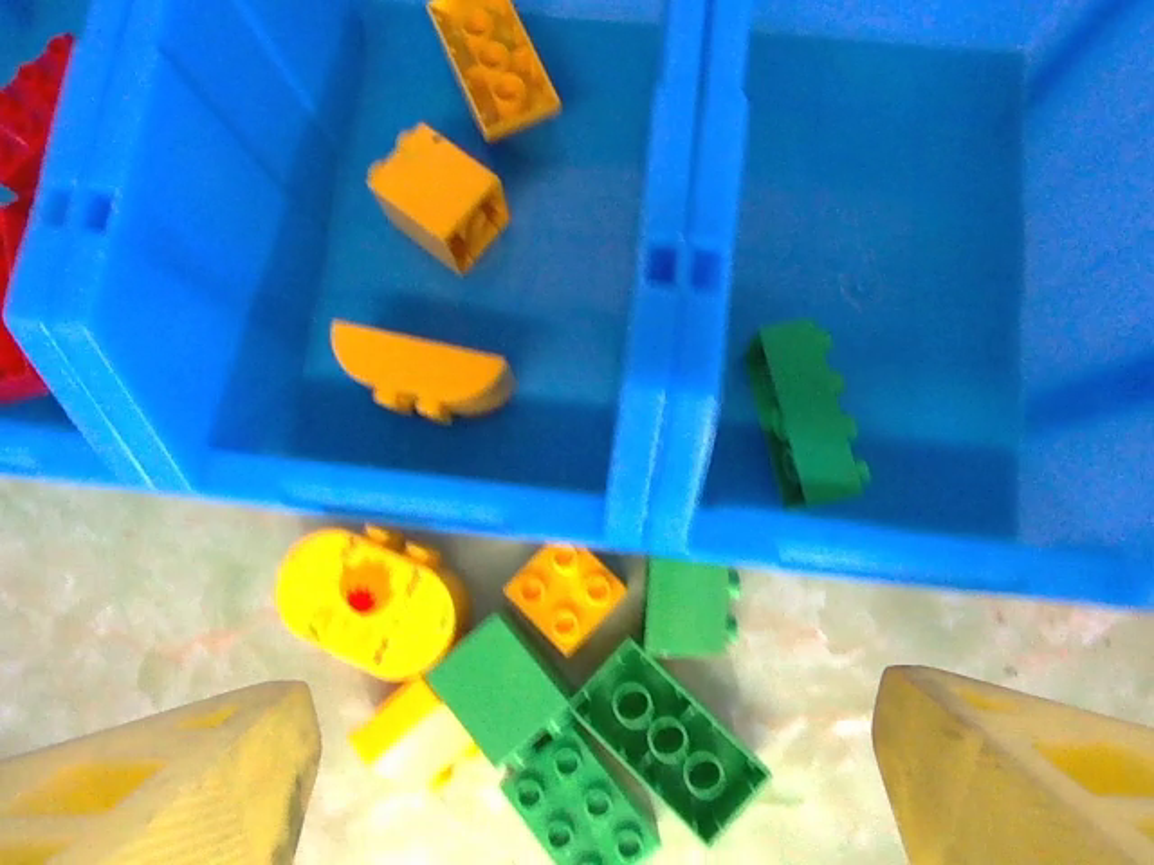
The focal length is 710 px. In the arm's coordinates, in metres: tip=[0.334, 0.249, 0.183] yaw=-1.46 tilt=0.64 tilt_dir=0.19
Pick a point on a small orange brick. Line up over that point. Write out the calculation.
Small orange brick: at (563, 595)
Spot straight below the gripper: (622, 626)
Gap right in the image ~ -0.020 m
Gap up in the image ~ 0.011 m
Image right, in the arm's axes = (cos(yaw), sin(yaw)) = (cos(-1.46), sin(-1.46)) = (0.111, -0.994)
Image up, in the arm's axes = (-sin(yaw), cos(yaw)) = (0.994, 0.111)
Move = gap right * image right + gap up * image up = -0.020 * (0.111, -0.994) + 0.011 * (0.994, 0.111) = (0.009, 0.021) m
New position = tip + move = (0.334, 0.249) + (0.009, 0.021) = (0.343, 0.270) m
Distance to move = sqrt(0.009**2 + 0.021**2) = 0.023 m
Lined up to begin with (within 0.02 m)? 0.023 >= 0.02, so no
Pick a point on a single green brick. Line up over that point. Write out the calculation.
Single green brick: at (806, 411)
Spot straight below the gripper: (622, 626)
Gap right in the image ~ 0.065 m
Gap up in the image ~ 0.070 m
Image right, in the arm's axes = (cos(yaw), sin(yaw)) = (cos(-1.46), sin(-1.46)) = (0.111, -0.994)
Image up, in the arm's axes = (-sin(yaw), cos(yaw)) = (0.994, 0.111)
Move = gap right * image right + gap up * image up = 0.065 * (0.111, -0.994) + 0.070 * (0.994, 0.111) = (0.077, -0.057) m
New position = tip + move = (0.334, 0.249) + (0.077, -0.057) = (0.411, 0.192) m
Distance to move = sqrt(0.077**2 + (-0.057)**2) = 0.096 m
Lined up to begin with (within 0.02 m)? 0.096 >= 0.02, so no
